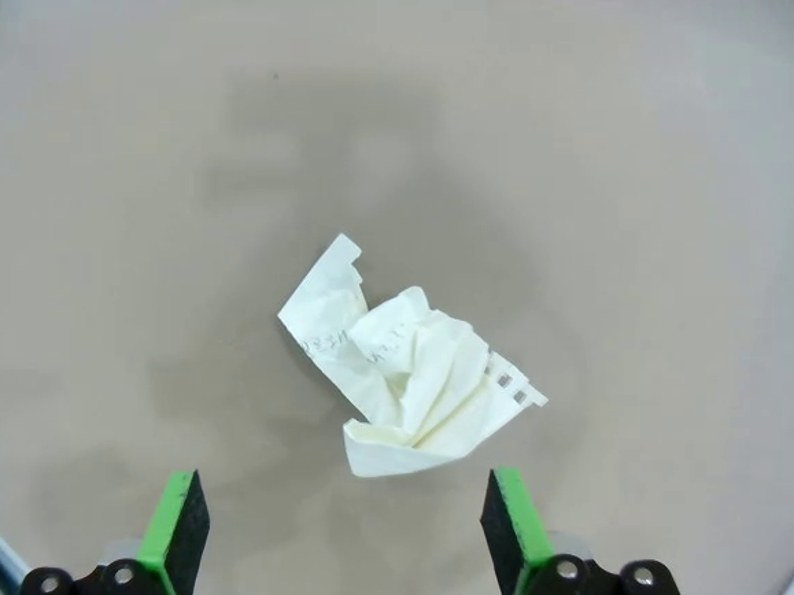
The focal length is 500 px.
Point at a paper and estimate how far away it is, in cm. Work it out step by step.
Position in the image: (427, 383)
Endpoints: (295, 292), (469, 451)
Span in pixels = sqrt((469 - 295)**2 + (451 - 292)**2) = 236 px
Actual span ~ 9.1 cm
Depth = focal length * actual span / span in pixels = 500 * 9.1 / 236 = 19.3 cm
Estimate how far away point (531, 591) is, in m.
0.082
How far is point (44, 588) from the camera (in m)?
0.079
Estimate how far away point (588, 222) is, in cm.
18.6
